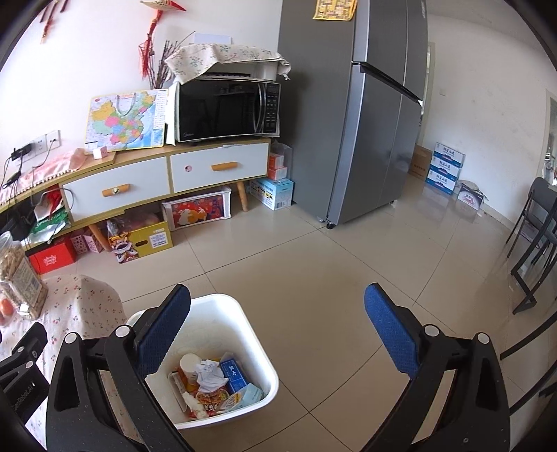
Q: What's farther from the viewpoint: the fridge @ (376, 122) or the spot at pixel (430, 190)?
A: The spot at pixel (430, 190)
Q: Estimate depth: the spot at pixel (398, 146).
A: 110cm
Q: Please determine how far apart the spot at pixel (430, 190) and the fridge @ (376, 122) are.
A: 171cm
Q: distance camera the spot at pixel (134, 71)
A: 62cm
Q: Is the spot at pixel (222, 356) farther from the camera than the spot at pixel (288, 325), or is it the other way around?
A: The spot at pixel (288, 325)
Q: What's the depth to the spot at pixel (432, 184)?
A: 217cm
